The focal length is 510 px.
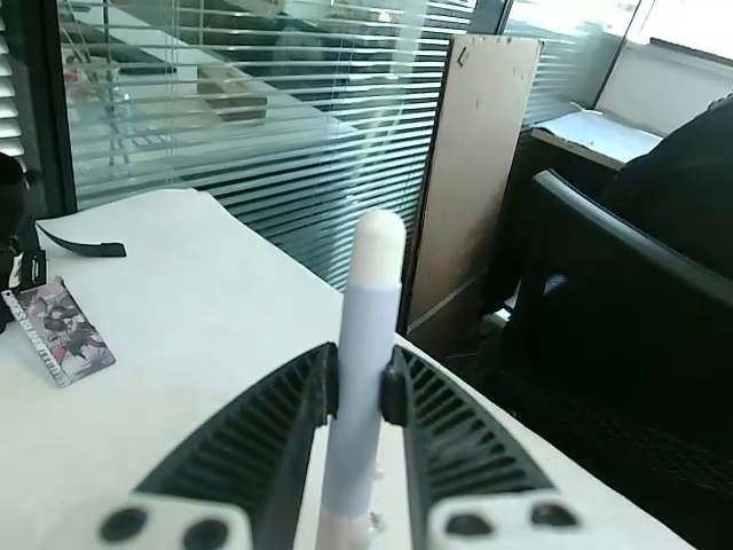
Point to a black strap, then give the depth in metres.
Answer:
(79, 248), 0.589 metres

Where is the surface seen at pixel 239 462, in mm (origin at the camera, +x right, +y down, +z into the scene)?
(-24, 32, 90)

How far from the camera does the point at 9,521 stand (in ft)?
1.134

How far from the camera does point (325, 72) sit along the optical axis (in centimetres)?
94.4

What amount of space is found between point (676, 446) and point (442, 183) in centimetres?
82.5

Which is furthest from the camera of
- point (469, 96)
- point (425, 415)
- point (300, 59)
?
point (469, 96)

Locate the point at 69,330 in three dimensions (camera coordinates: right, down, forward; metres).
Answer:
(-0.277, 0.049, 0.464)

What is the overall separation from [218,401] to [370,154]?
792 millimetres

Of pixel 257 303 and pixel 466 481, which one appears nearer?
pixel 466 481

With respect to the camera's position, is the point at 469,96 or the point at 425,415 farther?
the point at 469,96

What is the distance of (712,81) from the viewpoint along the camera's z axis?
1.892 metres

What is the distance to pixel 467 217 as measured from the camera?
59.61 inches

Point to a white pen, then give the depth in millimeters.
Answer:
[372,274], 128 millimeters

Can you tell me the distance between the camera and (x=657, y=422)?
0.660 m

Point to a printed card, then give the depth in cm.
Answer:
[63, 328], 46.2 cm

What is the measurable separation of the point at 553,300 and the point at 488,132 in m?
0.834

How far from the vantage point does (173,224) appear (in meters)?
0.694

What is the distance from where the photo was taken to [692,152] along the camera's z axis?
0.661 meters

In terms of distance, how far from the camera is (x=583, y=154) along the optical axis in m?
1.560

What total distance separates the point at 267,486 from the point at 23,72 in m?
0.632
